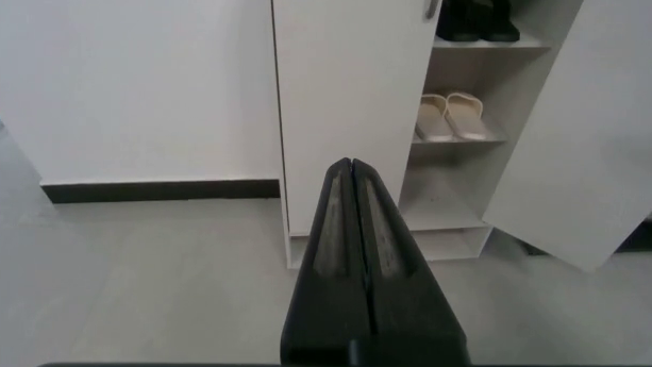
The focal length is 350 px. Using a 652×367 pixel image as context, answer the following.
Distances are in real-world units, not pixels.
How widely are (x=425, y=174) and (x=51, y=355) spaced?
2.992 ft

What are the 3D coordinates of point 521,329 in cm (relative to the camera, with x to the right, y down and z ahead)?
(42.8, 31.9, 74.8)

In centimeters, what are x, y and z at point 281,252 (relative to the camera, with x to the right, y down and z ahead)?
(-11.3, 17.7, 88.3)

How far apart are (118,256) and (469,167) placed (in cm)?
90.1

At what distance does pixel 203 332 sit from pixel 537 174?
29.55 inches

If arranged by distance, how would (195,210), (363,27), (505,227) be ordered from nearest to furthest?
1. (363,27)
2. (505,227)
3. (195,210)

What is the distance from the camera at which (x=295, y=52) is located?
0.505 m

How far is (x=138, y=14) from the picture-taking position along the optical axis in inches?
27.05

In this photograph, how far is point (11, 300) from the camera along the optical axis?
2.504ft

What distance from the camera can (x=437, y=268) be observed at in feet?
2.788

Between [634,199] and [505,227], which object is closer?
[634,199]

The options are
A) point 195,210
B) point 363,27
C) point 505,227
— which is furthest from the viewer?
point 195,210

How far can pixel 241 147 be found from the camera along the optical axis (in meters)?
0.916

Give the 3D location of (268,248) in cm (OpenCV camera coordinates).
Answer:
(-14.8, 16.8, 89.3)

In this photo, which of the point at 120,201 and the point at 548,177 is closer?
the point at 548,177

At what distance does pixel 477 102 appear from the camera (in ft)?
2.418

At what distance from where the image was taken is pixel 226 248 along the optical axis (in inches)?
34.97

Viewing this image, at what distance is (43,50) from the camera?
71.9 centimetres

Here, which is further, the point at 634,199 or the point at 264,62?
the point at 264,62

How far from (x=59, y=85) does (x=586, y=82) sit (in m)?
1.046

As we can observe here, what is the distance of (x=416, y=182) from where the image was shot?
88.8 cm

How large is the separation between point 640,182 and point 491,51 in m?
0.375

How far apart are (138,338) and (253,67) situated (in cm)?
63.1
